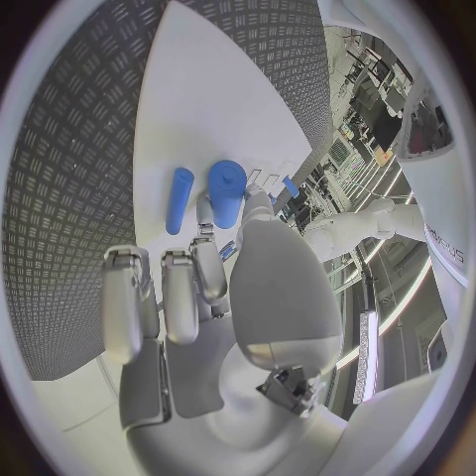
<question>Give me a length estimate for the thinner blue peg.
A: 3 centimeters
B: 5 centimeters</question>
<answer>B</answer>
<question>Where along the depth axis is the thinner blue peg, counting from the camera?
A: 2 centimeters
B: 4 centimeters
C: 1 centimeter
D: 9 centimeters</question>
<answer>D</answer>
